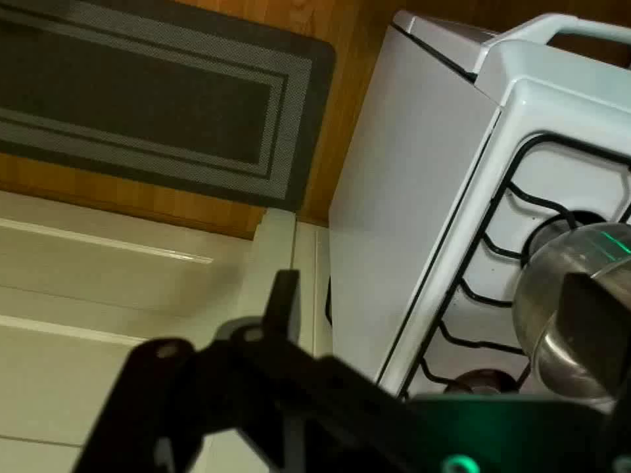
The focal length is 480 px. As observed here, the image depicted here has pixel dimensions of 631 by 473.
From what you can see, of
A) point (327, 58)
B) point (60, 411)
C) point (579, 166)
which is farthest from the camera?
point (327, 58)

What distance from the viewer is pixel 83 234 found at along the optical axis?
1.224 metres

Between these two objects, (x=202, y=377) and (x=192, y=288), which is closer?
(x=202, y=377)

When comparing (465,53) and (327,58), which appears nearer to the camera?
(465,53)

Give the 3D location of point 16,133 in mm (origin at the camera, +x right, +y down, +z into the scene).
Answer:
(-767, -266, 1274)

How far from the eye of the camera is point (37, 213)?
1.256 metres

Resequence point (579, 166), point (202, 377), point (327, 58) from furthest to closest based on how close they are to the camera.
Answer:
1. point (327, 58)
2. point (579, 166)
3. point (202, 377)

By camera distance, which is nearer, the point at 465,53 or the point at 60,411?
the point at 465,53

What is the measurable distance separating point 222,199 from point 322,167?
0.950ft

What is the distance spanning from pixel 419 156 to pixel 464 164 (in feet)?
0.519

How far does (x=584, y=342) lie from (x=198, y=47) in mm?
1182

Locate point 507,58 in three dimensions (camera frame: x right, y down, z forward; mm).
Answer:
(203, -188, 501)

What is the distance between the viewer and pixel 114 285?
3.657 ft

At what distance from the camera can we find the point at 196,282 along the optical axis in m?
1.187

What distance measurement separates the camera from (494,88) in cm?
49.6

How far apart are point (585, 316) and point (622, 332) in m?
0.017

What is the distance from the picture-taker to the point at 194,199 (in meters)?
1.339

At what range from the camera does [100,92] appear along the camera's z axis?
121.9cm

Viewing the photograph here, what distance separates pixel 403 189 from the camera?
2.280ft

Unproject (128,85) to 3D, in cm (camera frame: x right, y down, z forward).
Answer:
(-45.8, -37.1, 120.7)

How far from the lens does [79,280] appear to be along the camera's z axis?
3.625 ft

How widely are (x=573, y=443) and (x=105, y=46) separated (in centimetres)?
130.9

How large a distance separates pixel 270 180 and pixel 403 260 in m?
0.745
